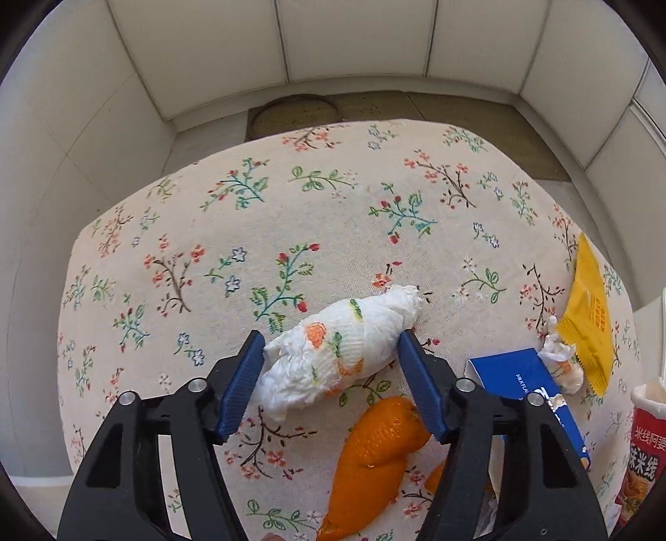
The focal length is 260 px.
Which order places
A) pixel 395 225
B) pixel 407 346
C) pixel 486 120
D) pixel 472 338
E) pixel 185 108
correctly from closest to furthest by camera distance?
pixel 407 346 < pixel 472 338 < pixel 395 225 < pixel 185 108 < pixel 486 120

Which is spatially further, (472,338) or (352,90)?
(352,90)

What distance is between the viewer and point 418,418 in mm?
100

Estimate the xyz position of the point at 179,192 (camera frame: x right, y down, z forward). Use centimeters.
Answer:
(-11.9, -6.2, 16.7)

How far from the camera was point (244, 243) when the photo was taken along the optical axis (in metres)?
0.15

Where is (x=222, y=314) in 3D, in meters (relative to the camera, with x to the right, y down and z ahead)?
(-0.063, 0.024, 0.135)

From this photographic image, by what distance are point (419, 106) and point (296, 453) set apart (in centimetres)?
82.6

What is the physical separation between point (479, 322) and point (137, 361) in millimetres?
219

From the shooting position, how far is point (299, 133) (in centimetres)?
18.2

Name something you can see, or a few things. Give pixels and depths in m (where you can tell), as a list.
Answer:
- crumpled white tissue (337, 354): 0.099 m
- flowered tablecloth (208, 250): 0.148 m
- blue box (525, 383): 0.097 m
- yellow wrapper (591, 316)

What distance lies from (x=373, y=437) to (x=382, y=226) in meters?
0.12

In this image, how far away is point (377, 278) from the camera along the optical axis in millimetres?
140

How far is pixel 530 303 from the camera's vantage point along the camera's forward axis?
135 mm

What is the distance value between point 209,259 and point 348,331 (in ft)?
0.32

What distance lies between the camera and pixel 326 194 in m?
0.16

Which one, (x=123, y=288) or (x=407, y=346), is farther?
(x=123, y=288)

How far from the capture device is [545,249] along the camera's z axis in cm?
15.1

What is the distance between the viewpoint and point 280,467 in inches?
4.21
